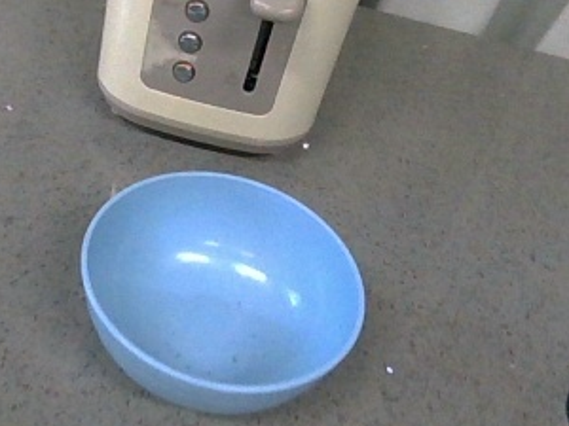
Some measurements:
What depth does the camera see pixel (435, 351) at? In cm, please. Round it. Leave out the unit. 43
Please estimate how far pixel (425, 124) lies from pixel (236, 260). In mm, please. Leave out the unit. 256
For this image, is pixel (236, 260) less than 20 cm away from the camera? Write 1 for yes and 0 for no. 0
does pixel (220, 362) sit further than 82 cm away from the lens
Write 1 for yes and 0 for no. 0
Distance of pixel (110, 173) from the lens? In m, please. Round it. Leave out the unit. 0.47
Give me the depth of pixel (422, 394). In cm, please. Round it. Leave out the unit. 40
